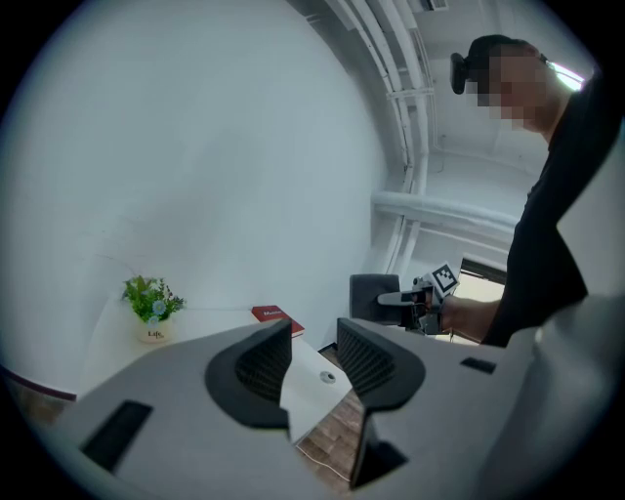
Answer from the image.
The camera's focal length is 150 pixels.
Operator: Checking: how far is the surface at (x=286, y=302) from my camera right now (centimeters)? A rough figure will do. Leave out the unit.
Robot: 93
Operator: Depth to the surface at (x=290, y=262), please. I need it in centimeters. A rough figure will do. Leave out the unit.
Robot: 87
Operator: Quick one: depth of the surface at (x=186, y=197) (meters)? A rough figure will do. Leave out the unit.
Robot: 0.41
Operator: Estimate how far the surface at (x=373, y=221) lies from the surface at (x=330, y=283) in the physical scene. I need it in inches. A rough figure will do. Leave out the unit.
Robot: 37
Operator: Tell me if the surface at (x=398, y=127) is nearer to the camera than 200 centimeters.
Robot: Yep
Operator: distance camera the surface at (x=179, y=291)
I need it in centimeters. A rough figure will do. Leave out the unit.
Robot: 45
